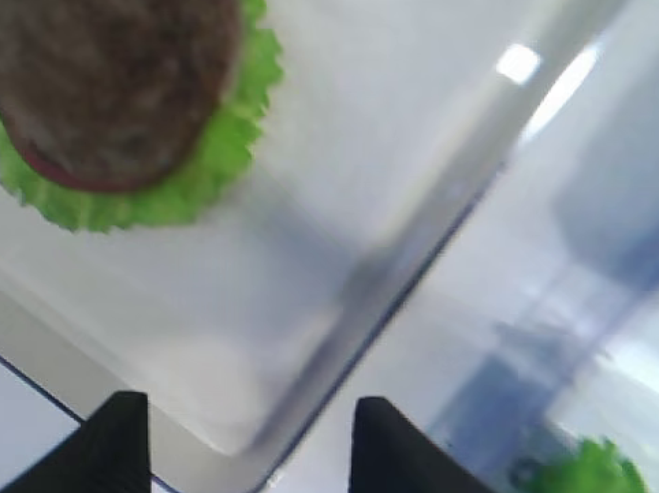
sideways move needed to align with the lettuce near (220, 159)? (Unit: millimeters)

Around 11 millimeters left.

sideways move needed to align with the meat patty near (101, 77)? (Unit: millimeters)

Around 47 millimeters left.

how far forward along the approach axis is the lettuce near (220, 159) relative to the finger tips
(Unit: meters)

Roughly 0.113 meters.

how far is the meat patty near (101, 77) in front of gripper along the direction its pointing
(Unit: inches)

4.3 inches more.

